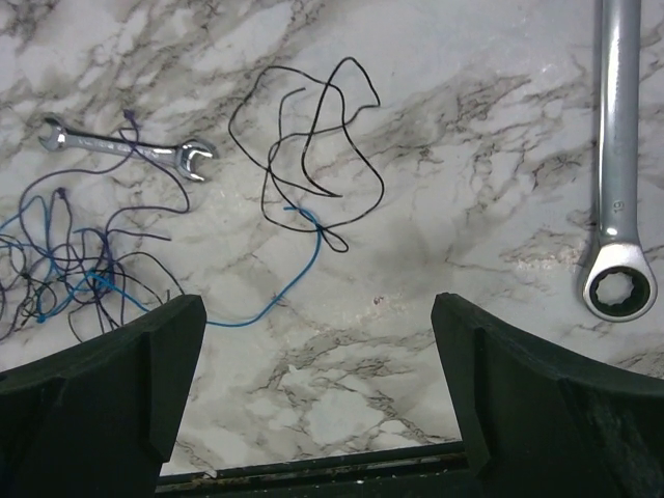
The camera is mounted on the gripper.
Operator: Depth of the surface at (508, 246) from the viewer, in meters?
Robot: Looks like 0.238 m.
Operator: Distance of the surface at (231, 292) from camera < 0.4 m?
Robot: yes
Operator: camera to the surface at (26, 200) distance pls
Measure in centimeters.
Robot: That's 32.8 cm.
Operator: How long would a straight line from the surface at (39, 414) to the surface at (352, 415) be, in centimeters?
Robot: My estimate is 24.4 cm.
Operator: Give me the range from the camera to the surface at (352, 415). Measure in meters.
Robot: About 0.286 m.
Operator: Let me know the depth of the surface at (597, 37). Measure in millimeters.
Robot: Estimated at 208 mm.
